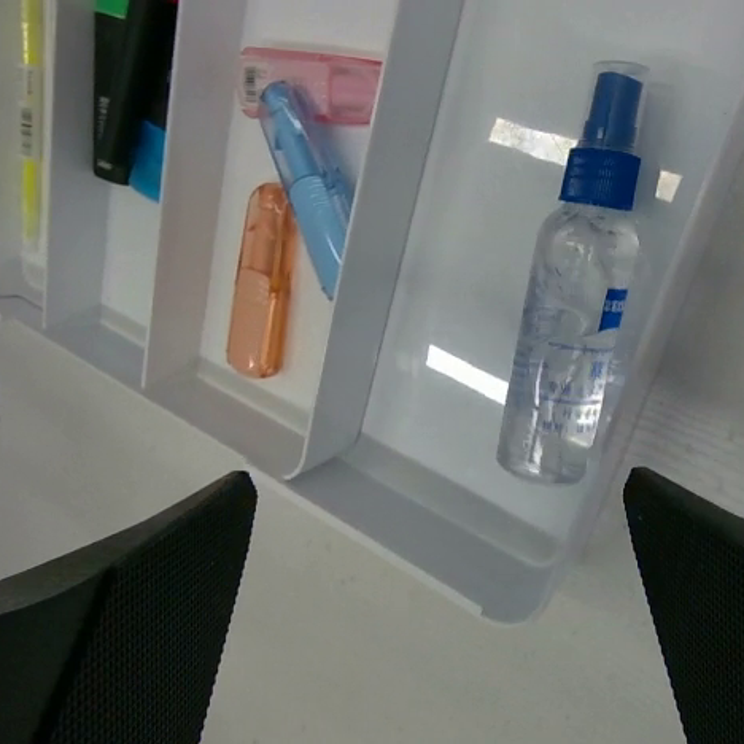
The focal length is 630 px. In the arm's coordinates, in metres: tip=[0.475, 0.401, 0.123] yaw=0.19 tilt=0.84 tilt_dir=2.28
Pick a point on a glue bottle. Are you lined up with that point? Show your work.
Glue bottle: pixel (569, 374)
Where the gripper would land if lowered vertically: (548, 410)
Gap right in the picture ≈ 0.009 m
Gap up in the picture ≈ 0.014 m
Picture right, in the arm's axes = (cos(yaw), sin(yaw)) = (cos(0.19), sin(0.19)) = (0.982, 0.189)
Picture up, in the arm's axes = (-sin(yaw), cos(yaw)) = (-0.189, 0.982)
Move = gap right × picture right + gap up × picture up = 0.009 × (0.982, 0.189) + 0.014 × (-0.189, 0.982) = (0.006, 0.015) m
Goal = tip + move = (0.475, 0.401) + (0.006, 0.015) = (0.481, 0.416) m
Distance to move = √(0.006² + 0.015²) = 0.016 m
Lined up (within 0.02 m)? 0.016 < 0.02, so yes
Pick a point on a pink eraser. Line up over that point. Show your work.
Pink eraser: pixel (315, 83)
Where the gripper would land if lowered vertically: (548, 410)
Gap right in the picture ≈ -0.096 m
Gap up in the picture ≈ 0.118 m
Picture right, in the arm's axes = (cos(yaw), sin(yaw)) = (cos(0.19), sin(0.19)) = (0.982, 0.189)
Picture up, in the arm's axes = (-sin(yaw), cos(yaw)) = (-0.189, 0.982)
Move = gap right × picture right + gap up × picture up = -0.096 × (0.982, 0.189) + 0.118 × (-0.189, 0.982) = (-0.117, 0.098) m
Goal = tip + move = (0.475, 0.401) + (-0.117, 0.098) = (0.358, 0.499) m
Distance to move = √((-0.117)² + 0.098²) = 0.153 m
Lined up to begin with (within 0.02 m)? 0.153 ≥ 0.02, so no
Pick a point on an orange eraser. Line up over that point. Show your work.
Orange eraser: pixel (263, 279)
Where the gripper would land if lowered vertically: (548, 410)
Gap right in the picture ≈ -0.134 m
Gap up in the picture ≈ 0.045 m
Picture right, in the arm's axes = (cos(yaw), sin(yaw)) = (cos(0.19), sin(0.19)) = (0.982, 0.189)
Picture up, in the arm's axes = (-sin(yaw), cos(yaw)) = (-0.189, 0.982)
Move = gap right × picture right + gap up × picture up = -0.134 × (0.982, 0.189) + 0.045 × (-0.189, 0.982) = (-0.140, 0.019) m
Goal = tip + move = (0.475, 0.401) + (-0.140, 0.019) = (0.335, 0.420) m
Distance to move = √((-0.140)² + 0.019²) = 0.141 m
Lined up to begin with (within 0.02 m)? 0.141 ≥ 0.02, so no
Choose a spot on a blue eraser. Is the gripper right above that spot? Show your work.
Blue eraser: pixel (309, 191)
Where the gripper would land if lowered vertically: (548, 410)
Gap right in the picture ≈ -0.097 m
Gap up in the picture ≈ 0.078 m
Picture right, in the arm's axes = (cos(yaw), sin(yaw)) = (cos(0.19), sin(0.19)) = (0.982, 0.189)
Picture up, in the arm's axes = (-sin(yaw), cos(yaw)) = (-0.189, 0.982)
Move = gap right × picture right + gap up × picture up = -0.097 × (0.982, 0.189) + 0.078 × (-0.189, 0.982) = (-0.110, 0.058) m
Goal = tip + move = (0.475, 0.401) + (-0.110, 0.058) = (0.365, 0.459) m
Distance to move = √((-0.110)² + 0.058²) = 0.124 m
Lined up (within 0.02 m)? 0.124 ≥ 0.02, so no
